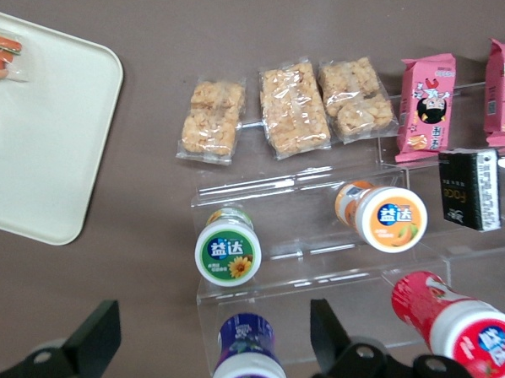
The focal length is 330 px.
- quick check: the blue-lidded bottle at (247, 359) left or right of the tool tip
Tell me briefly.
- Should be right.
- Determine the axial distance between the fingertips and the blue-lidded bottle at (247, 359). Roughly is fine. Tell me briefly.
- That'd be 58 millimetres.
